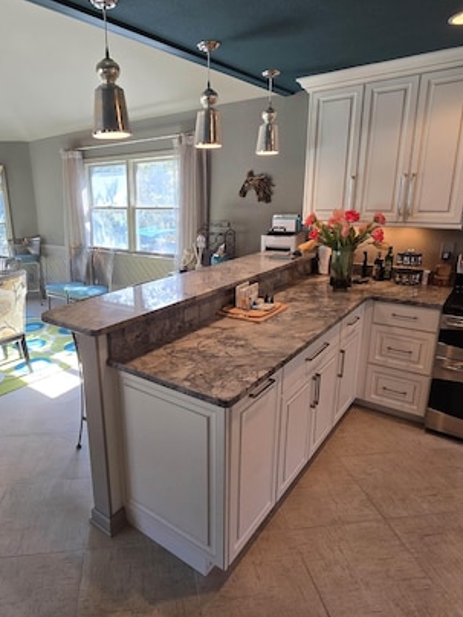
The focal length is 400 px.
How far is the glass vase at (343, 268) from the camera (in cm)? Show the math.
Edge pixels: (343, 248), (339, 289)
True span ≈ 29.0 cm
Span in the image = √((343 − 339)² + (289 − 248)²) = 41 px
Distance from the camera = focal length × true span ÷ span in the image = 400 × 29.0 ÷ 41 = 282.9 cm
